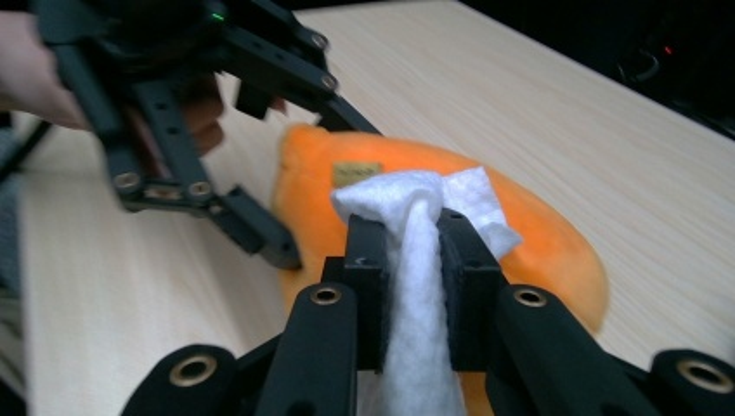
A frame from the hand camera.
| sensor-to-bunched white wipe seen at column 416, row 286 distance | 8.3 cm |
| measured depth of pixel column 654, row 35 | 143.7 cm |
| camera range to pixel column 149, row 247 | 23.0 cm |
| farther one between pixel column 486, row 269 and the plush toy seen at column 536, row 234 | the plush toy seen at column 536, row 234 |
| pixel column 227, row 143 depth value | 30.9 cm |
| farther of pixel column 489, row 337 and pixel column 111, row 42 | pixel column 111, row 42 |
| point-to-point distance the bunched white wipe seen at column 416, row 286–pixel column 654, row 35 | 186.8 cm |
